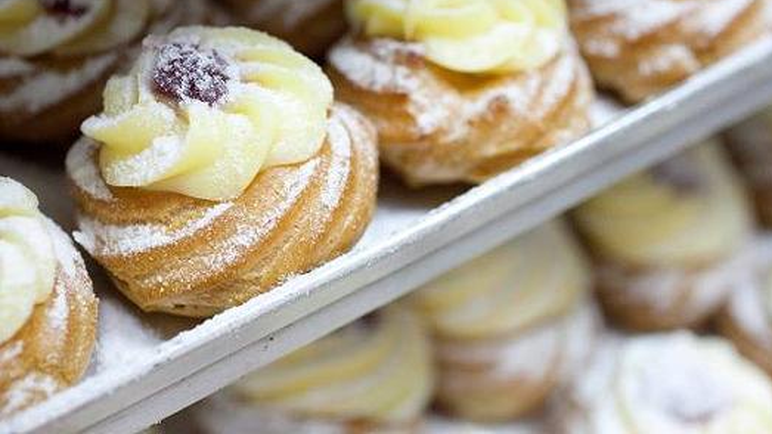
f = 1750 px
- How long is the cream rosette @ (x=210, y=112) at its longest point?
- I'd guess 6.5 cm.
- How wide is the pastry @ (x=219, y=171), for grasping purposes?
- 8.0 cm or so.
- Measure how far the cream rosette @ (x=210, y=112) and the pastry @ (x=219, y=171) are from each other.
- Best guess: 1.6 cm.
